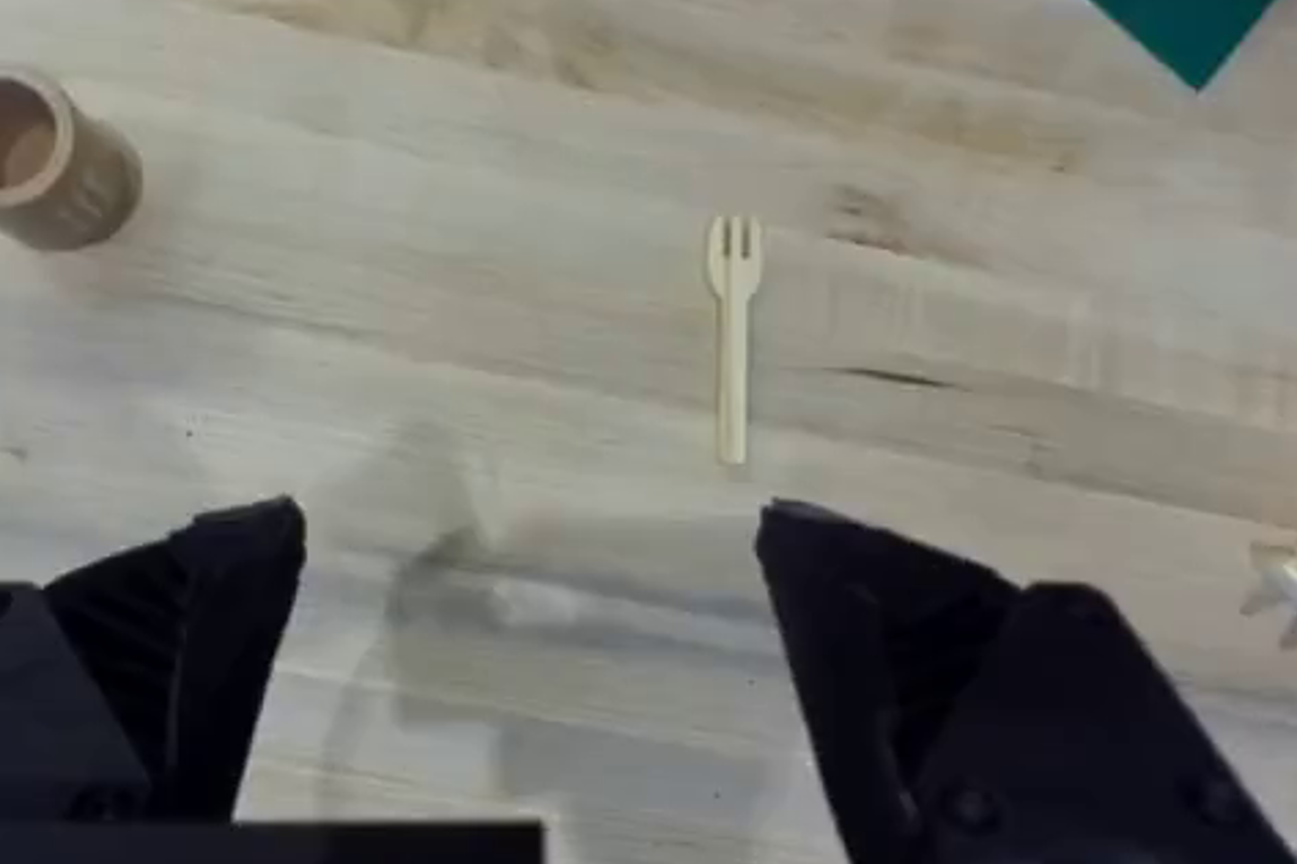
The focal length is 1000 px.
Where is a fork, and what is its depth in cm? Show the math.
Position in the image: (733, 333)
Endpoints: (733, 218), (733, 464)
Span in the image = 464 − 218 = 246 px
Actual span ≈ 11.3 cm
Depth = focal length × actual span / span in the image = 1000 × 11.3 / 246 = 45.9 cm
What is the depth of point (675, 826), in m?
0.434
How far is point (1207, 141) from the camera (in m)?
0.478
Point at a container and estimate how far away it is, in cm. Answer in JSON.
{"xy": [31, 163], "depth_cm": 41.6}
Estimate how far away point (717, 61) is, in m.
0.463
